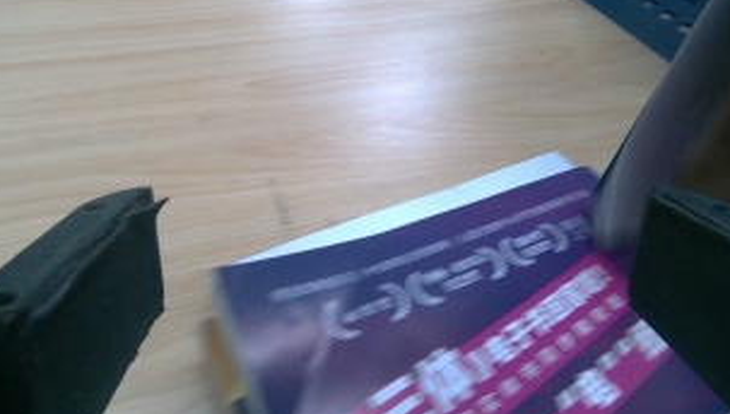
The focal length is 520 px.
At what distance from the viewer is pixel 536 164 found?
0.885 ft

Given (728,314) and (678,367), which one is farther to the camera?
(678,367)

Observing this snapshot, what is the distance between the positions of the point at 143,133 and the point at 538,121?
23.2 centimetres

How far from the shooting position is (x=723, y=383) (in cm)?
7.9

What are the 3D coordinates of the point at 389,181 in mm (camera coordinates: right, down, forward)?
(12, -13, 269)

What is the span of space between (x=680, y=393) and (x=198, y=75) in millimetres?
274

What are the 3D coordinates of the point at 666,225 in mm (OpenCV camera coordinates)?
(50, 3, 89)

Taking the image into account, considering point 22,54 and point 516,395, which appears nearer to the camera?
point 516,395

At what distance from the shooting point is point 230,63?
1.033ft

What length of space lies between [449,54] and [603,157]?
124 mm

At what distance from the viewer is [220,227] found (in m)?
0.23

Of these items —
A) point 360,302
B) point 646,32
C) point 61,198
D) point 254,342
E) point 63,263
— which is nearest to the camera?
point 63,263

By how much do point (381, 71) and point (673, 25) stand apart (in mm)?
241

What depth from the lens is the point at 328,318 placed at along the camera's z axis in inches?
6.69

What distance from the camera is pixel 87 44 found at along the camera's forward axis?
304 mm

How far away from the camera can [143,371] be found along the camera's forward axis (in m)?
0.18

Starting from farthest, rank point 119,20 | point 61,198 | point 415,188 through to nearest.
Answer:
point 119,20 > point 415,188 > point 61,198

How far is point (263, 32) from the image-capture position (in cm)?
34.6

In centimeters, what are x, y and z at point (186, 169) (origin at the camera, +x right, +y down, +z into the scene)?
(-8.7, -1.8, 25.0)

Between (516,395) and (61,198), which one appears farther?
(61,198)

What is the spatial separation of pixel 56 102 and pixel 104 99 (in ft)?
0.08

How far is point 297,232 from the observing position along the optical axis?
0.24 metres

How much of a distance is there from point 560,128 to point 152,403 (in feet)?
0.89
